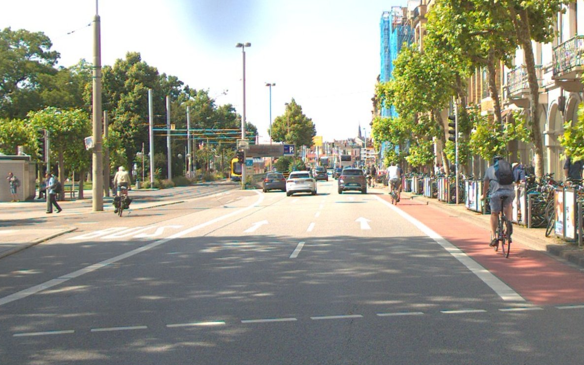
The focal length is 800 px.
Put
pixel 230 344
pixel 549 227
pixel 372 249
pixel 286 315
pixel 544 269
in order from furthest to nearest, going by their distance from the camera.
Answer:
1. pixel 549 227
2. pixel 372 249
3. pixel 544 269
4. pixel 286 315
5. pixel 230 344

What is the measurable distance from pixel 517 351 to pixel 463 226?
544 inches

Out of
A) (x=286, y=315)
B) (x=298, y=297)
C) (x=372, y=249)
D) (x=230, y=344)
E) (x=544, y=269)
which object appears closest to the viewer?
(x=230, y=344)

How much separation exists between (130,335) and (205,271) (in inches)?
185

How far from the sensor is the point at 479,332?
284 inches

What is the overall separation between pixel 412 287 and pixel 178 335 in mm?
3760

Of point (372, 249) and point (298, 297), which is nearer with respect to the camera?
point (298, 297)

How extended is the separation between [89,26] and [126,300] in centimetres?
2860

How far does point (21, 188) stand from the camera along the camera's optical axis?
171 feet

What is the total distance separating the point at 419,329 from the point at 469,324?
54cm

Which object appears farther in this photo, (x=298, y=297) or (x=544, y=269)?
(x=544, y=269)

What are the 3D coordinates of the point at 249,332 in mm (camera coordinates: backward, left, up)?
(-7300, 376, -1297)

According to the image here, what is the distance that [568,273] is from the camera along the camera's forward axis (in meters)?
11.1

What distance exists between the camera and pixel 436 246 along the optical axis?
14.8 meters

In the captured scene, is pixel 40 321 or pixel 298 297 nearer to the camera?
pixel 40 321

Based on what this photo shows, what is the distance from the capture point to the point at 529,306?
8.55 meters

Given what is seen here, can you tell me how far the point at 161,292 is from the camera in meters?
9.97

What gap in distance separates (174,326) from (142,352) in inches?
42.0

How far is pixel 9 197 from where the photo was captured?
51.4m

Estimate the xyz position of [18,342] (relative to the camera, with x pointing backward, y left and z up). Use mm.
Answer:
(-7283, 2392, -1334)

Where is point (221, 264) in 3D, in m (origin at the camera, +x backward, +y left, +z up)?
(-12.85, 1.11, -1.25)

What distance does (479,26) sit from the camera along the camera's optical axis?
23388mm

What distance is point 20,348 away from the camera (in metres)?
6.97
